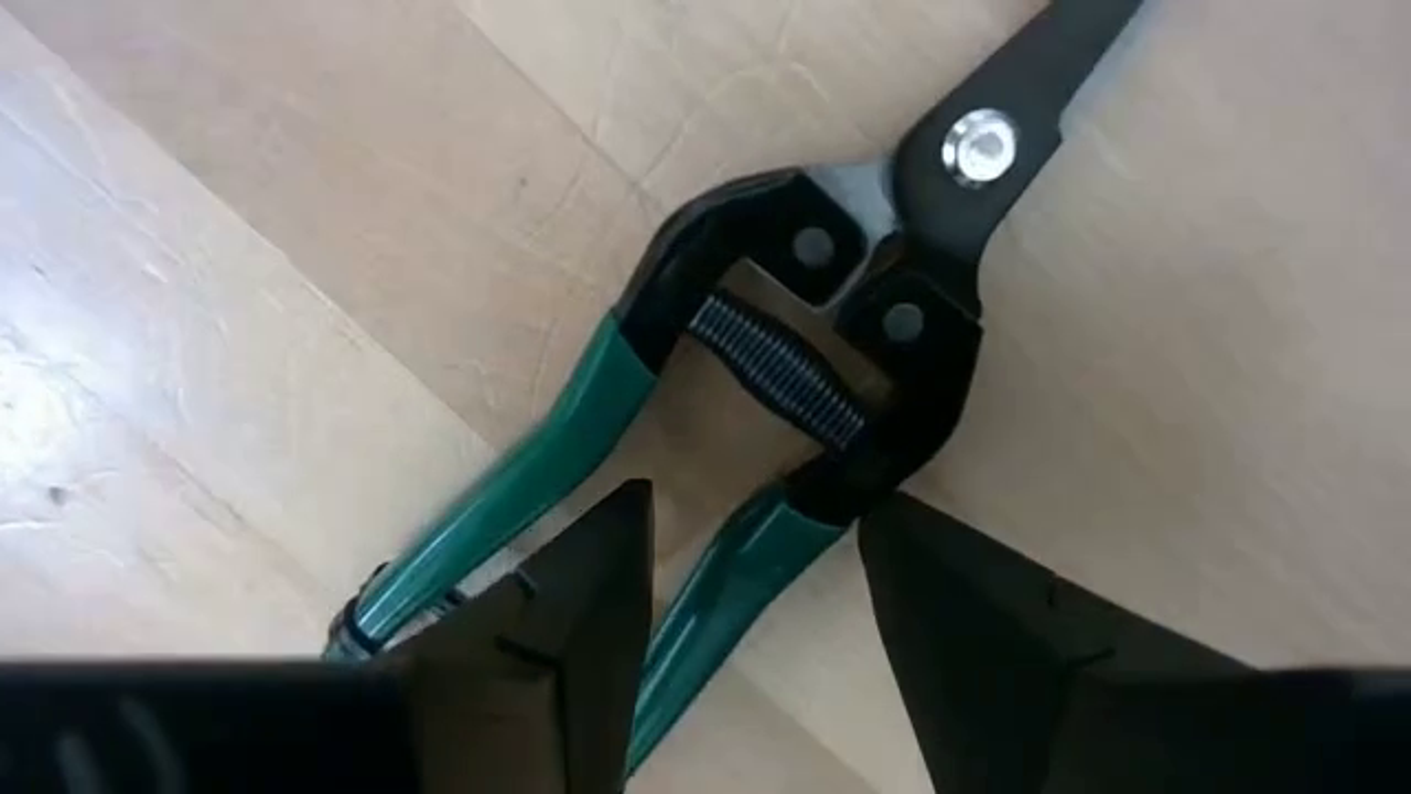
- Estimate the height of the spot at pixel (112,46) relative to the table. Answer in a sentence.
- It's 0.0 cm up.
